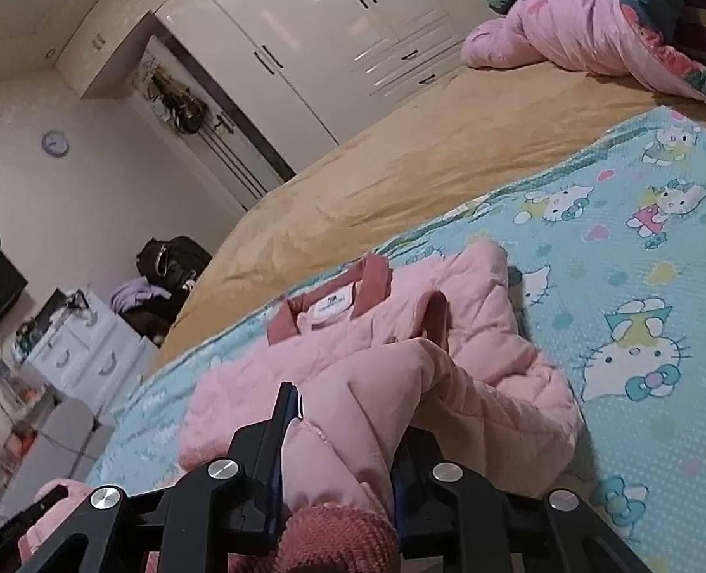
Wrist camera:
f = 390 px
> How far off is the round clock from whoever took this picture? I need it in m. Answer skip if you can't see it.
2.09 m.
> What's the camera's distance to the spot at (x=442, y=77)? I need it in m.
2.35 m.
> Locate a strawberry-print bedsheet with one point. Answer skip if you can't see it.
skip
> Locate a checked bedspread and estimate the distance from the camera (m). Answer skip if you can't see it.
skip
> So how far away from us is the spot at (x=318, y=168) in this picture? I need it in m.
1.69 m.
